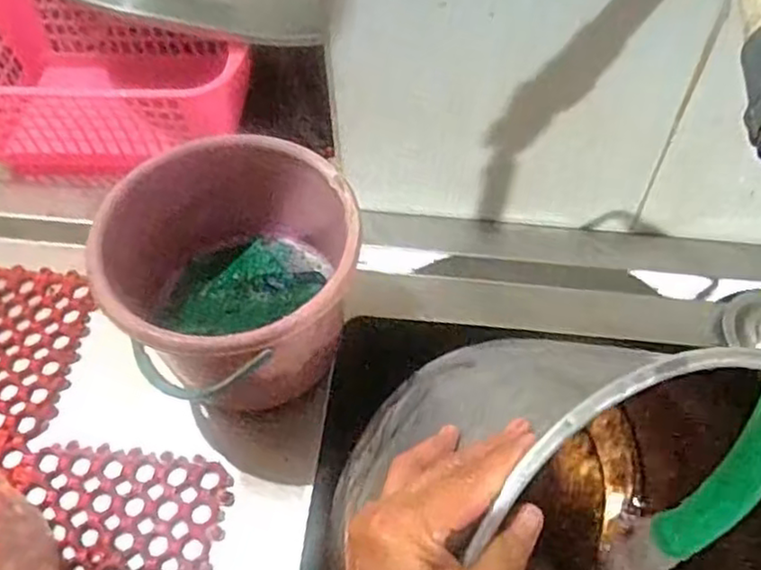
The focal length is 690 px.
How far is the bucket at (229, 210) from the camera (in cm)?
49.5
